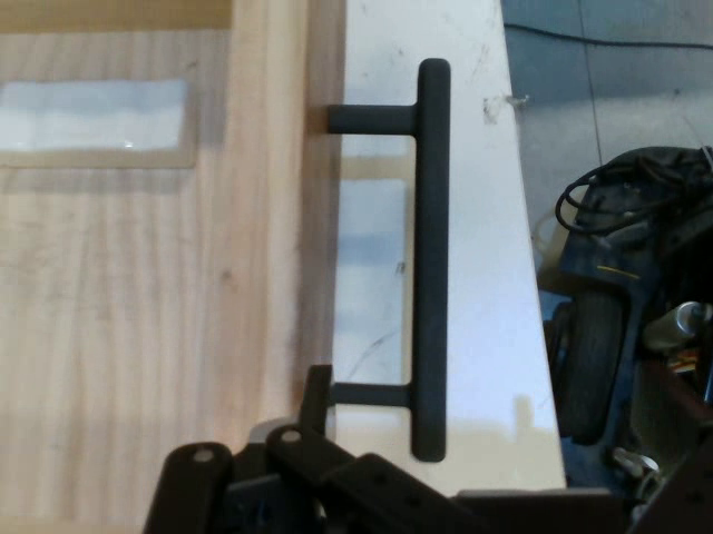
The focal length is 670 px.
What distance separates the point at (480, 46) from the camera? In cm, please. Approximately 38.4 cm.
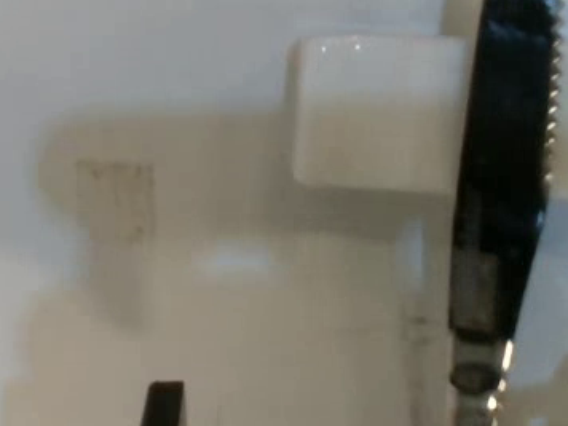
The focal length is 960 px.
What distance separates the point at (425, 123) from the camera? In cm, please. Approximately 20.4 cm.
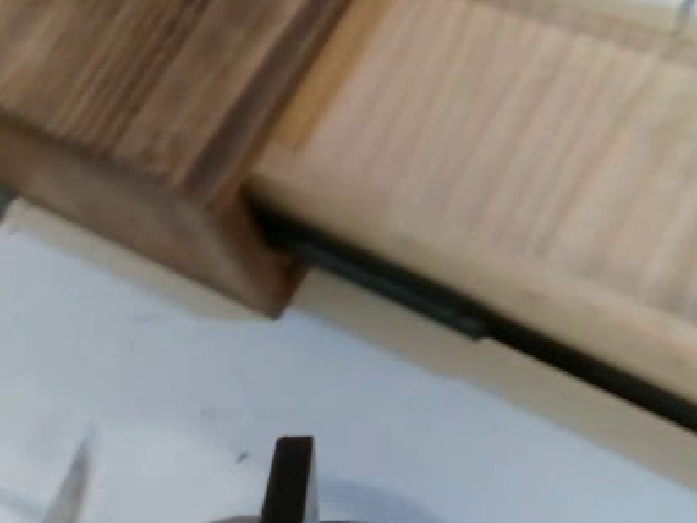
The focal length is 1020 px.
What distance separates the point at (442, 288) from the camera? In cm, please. Approximately 45.0 cm.
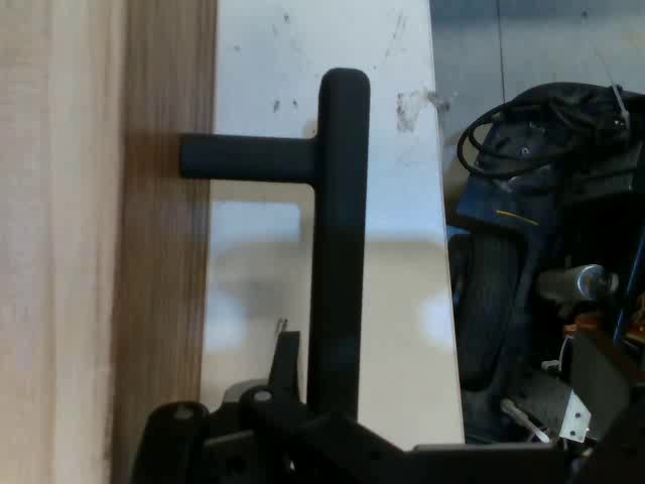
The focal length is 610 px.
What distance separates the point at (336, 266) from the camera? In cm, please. Approximately 18.0 cm.
